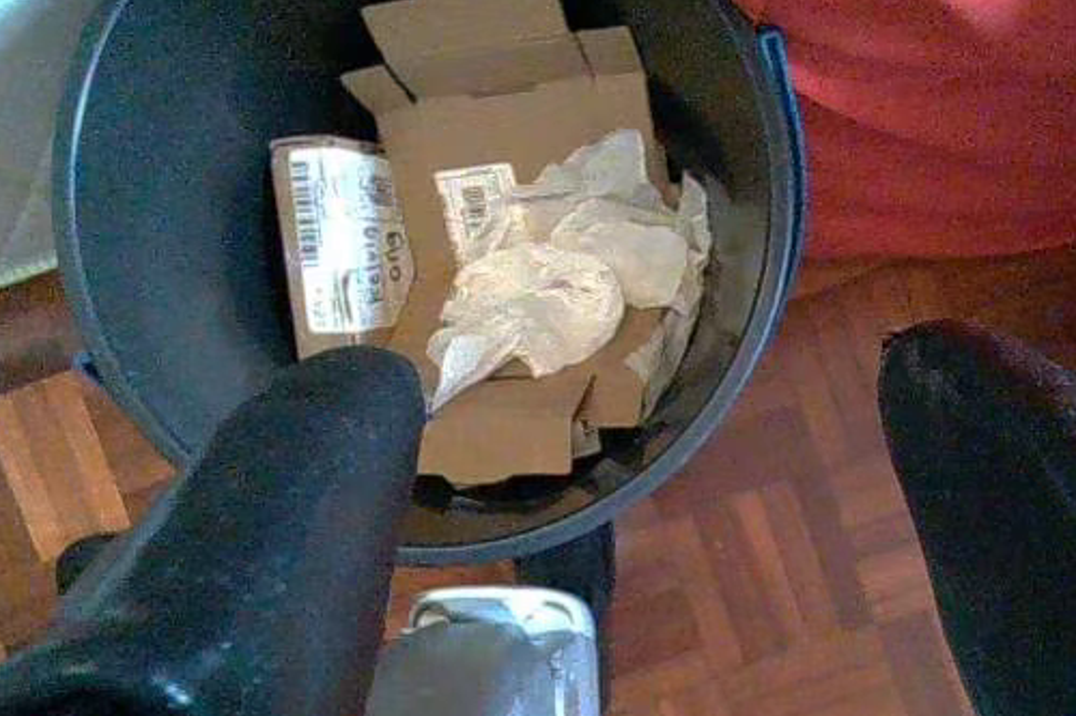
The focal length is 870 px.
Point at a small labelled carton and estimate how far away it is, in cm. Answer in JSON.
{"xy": [338, 233], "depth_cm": 49.1}
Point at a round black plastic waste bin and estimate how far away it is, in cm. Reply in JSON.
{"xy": [158, 181], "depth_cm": 40.5}
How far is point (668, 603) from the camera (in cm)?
63.8
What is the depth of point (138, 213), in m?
0.397
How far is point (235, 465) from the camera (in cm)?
6.7
